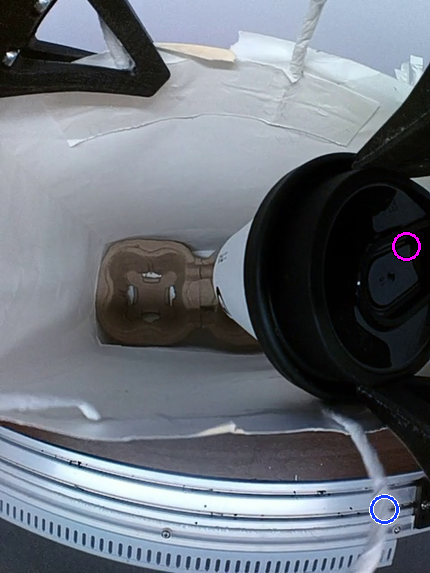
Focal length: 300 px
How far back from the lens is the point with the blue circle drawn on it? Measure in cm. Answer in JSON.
{"value_cm": 25.1}

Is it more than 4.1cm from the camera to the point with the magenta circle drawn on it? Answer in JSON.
{"value": true}

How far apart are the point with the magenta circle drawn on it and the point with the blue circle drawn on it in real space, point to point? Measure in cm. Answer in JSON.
{"value_cm": 36.1}

